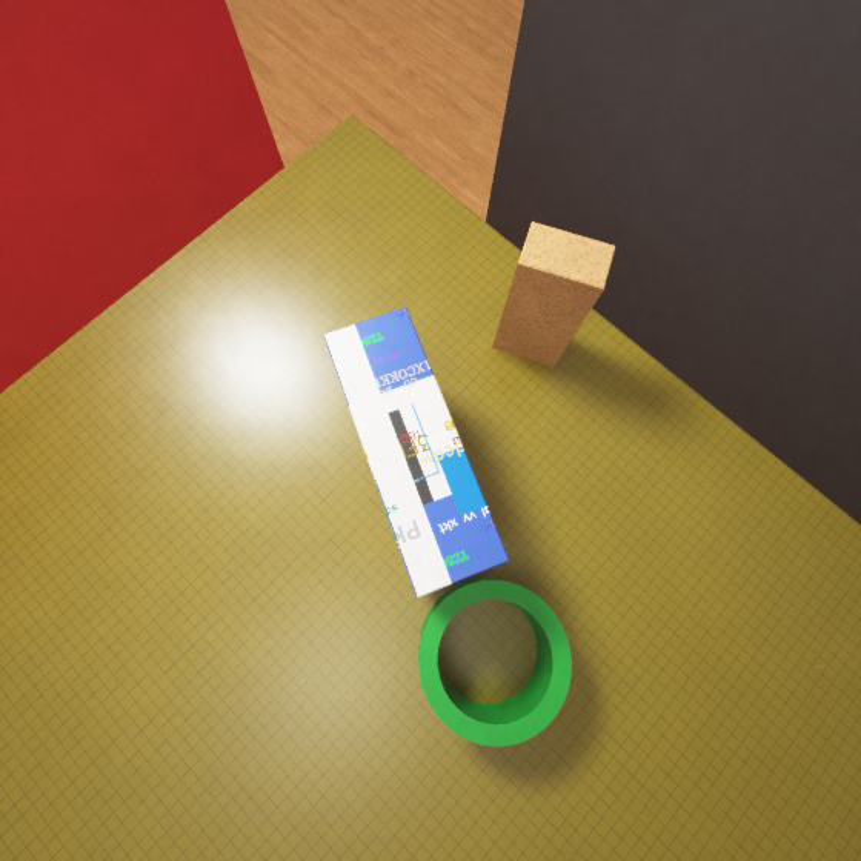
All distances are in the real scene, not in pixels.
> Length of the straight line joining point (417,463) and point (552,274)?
14.6 cm.
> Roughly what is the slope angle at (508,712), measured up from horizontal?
90°.
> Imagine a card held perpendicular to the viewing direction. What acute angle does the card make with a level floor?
15°.
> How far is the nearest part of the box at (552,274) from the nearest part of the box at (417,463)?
7.4 cm.
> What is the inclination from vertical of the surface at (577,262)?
90°.
